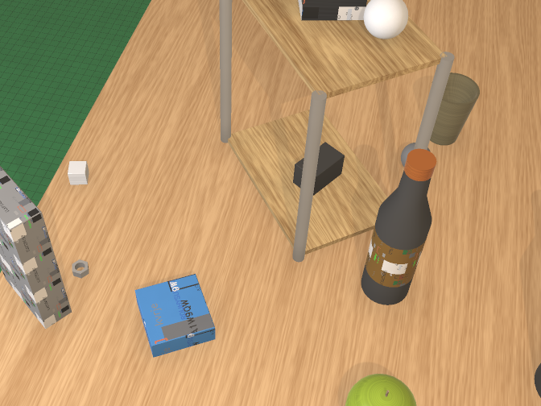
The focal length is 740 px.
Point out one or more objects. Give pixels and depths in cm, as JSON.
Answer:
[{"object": "bottle", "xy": [400, 233], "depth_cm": 81.2}, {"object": "cup", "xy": [454, 112], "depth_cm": 104.0}, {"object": "box", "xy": [325, 167], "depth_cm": 99.9}]

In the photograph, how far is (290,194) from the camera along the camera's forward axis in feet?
3.337

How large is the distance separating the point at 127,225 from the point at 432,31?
2.103 ft

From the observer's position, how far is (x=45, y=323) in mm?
867

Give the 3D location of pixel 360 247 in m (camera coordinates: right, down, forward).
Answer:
(0.118, 0.059, 0.974)

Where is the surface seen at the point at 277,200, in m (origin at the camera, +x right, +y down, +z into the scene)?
(0.009, -0.003, 1.009)

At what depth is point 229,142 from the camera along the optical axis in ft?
3.548

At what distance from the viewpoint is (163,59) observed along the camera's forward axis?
47.25 inches

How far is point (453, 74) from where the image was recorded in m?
1.068

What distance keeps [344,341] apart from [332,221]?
176mm

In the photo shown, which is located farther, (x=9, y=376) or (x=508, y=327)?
(x=508, y=327)

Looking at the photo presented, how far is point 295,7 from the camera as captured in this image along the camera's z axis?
2.752ft

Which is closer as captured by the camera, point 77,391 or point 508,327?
point 77,391

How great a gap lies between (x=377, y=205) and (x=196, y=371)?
340 millimetres

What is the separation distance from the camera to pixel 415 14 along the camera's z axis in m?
1.308

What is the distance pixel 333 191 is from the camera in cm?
102.5

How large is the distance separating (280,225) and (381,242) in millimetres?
183
